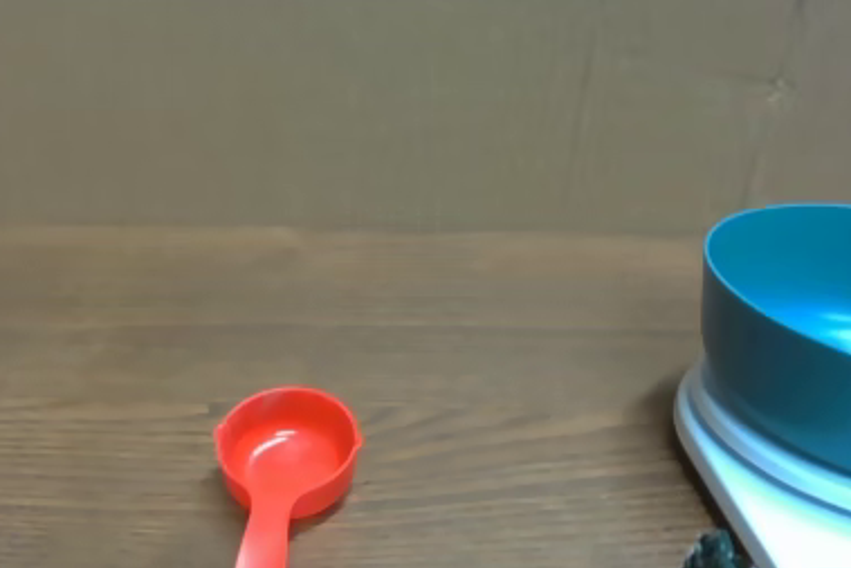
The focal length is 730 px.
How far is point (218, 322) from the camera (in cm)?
47.6
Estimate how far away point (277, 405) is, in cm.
35.2
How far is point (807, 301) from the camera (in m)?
0.384
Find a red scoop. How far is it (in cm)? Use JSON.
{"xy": [286, 436], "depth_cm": 35.3}
